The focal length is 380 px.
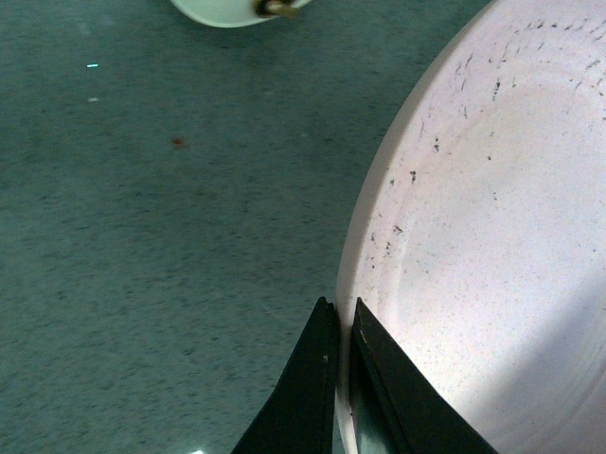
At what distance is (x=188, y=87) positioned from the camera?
29.8 cm

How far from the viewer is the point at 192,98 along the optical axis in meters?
0.299

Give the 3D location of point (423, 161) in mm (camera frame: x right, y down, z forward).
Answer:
(38, -22, 117)

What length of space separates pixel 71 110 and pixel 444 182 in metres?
0.279

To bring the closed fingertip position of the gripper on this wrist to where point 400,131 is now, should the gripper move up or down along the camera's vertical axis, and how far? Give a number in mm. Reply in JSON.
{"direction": "up", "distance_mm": 46}

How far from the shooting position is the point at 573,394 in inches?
6.75

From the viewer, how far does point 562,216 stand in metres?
0.151

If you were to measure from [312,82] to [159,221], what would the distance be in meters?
0.171

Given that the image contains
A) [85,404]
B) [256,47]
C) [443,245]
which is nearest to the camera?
[443,245]

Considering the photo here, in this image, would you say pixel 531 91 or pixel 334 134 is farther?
pixel 334 134

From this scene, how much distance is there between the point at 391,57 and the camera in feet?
1.114

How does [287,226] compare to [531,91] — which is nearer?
[531,91]

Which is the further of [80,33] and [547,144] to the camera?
[80,33]

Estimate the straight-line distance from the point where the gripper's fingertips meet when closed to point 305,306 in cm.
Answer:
21.0

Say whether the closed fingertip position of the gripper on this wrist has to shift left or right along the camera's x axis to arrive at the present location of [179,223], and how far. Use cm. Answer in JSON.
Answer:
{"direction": "left", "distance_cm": 10.4}

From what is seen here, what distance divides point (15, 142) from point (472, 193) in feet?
1.002

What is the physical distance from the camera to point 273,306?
0.992ft

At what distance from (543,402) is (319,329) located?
0.468ft

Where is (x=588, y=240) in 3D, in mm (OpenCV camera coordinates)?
(122, 3, 160)

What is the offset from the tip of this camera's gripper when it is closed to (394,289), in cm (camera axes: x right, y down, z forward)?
(2.1, -0.3, 2.1)

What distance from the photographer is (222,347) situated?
0.292m

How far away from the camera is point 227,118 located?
0.303 meters

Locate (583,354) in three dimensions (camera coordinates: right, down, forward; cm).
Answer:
(12.9, 5.6, 17.2)

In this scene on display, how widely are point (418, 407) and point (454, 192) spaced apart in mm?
83

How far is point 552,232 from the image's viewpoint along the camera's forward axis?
15.0 cm

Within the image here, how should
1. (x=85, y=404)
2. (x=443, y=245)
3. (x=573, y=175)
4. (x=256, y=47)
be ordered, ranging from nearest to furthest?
1. (x=443, y=245)
2. (x=573, y=175)
3. (x=85, y=404)
4. (x=256, y=47)
